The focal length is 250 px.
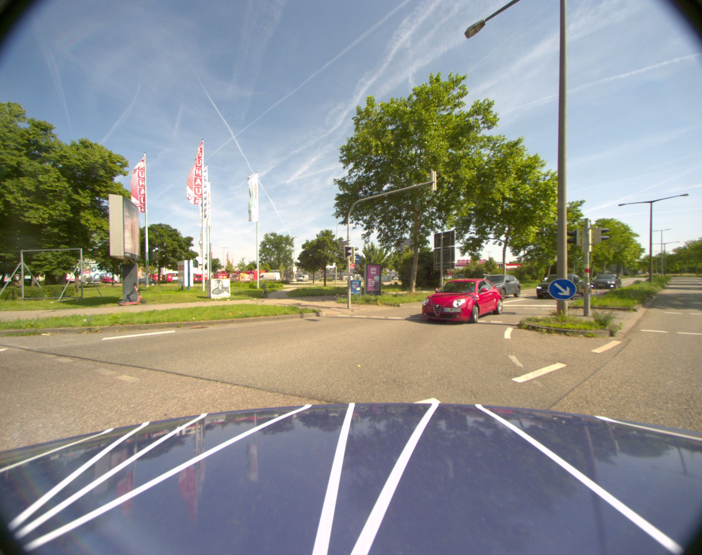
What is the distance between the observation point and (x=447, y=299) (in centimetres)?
854

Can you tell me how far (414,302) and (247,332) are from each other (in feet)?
30.8

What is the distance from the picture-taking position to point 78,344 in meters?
6.47

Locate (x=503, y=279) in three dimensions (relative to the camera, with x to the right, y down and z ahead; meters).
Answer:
(10.49, -0.05, 17.13)

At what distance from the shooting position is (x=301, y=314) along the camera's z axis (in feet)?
32.8

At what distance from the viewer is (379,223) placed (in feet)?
63.8

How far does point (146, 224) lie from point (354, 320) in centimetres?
2166

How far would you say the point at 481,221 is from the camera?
79.5 feet

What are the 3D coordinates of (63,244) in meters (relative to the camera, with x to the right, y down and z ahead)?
(-33.93, -4.24, 28.98)

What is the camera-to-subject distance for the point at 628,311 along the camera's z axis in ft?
32.5

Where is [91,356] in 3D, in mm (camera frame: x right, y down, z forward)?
(-5745, 1682, 5439)

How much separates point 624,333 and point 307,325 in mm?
9450

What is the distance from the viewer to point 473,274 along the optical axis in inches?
1525

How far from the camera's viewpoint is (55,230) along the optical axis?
92.6 feet

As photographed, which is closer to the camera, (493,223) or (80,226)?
(493,223)

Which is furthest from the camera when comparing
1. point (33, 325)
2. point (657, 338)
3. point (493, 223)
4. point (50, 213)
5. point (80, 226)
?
point (80, 226)

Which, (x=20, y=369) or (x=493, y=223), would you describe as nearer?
(x=20, y=369)

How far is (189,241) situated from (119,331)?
3267 centimetres

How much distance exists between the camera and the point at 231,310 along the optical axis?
1080cm

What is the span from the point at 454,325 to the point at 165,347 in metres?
8.35

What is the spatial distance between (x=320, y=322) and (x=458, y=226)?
23250 mm

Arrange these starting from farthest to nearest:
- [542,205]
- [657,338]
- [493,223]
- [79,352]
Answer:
[493,223]
[542,205]
[657,338]
[79,352]

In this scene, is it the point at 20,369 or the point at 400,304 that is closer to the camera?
the point at 20,369
